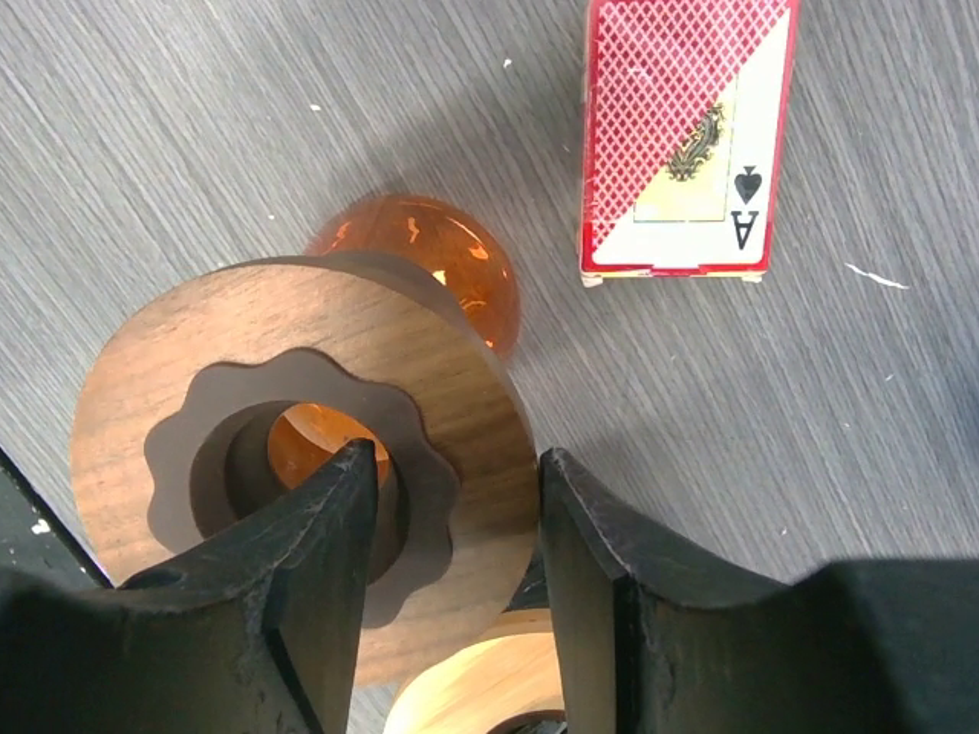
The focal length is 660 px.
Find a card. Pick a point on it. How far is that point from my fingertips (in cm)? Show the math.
Where the fingertips would meet: at (455, 455), depth ≈ 14.9 cm
Card: at (686, 57), depth ≈ 21.2 cm
Ahead = object depth − fingertip depth = 21.2 − 14.9 = 6.3 cm
Right of the fingertips ≈ 7.3 cm
Down from the fingertips ≈ -12.0 cm
Straight-line distance = √(ahead² + right² + down²) = √(6.3² + 7.3² + (-12.0)²) = 15.4 cm
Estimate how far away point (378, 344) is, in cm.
12.0
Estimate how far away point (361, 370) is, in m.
0.12
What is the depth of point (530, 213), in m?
0.25
